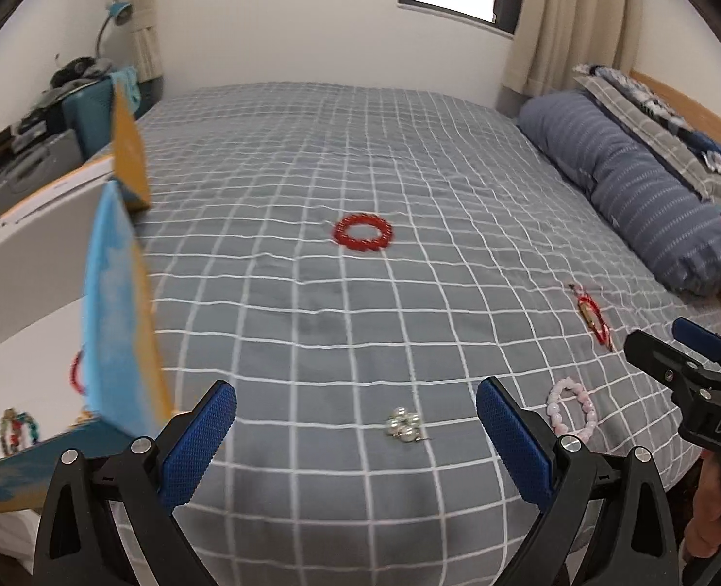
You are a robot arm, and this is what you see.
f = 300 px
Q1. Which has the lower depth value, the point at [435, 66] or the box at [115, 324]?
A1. The box at [115, 324].

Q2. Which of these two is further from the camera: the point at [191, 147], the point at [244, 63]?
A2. The point at [244, 63].

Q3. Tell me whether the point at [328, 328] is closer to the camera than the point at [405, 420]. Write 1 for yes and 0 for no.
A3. 0

